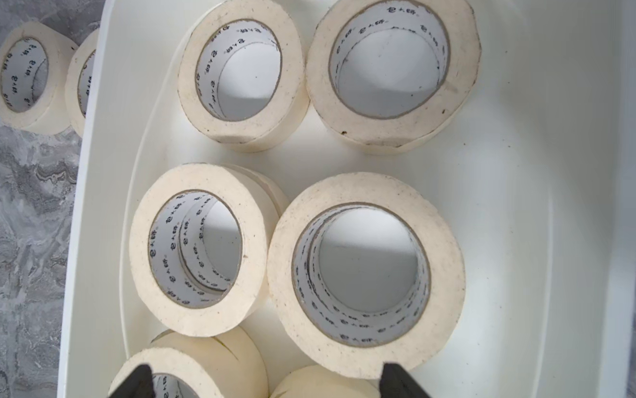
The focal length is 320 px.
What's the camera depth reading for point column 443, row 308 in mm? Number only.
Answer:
193
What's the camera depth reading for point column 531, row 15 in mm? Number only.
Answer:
237
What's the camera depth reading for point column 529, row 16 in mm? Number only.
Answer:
239
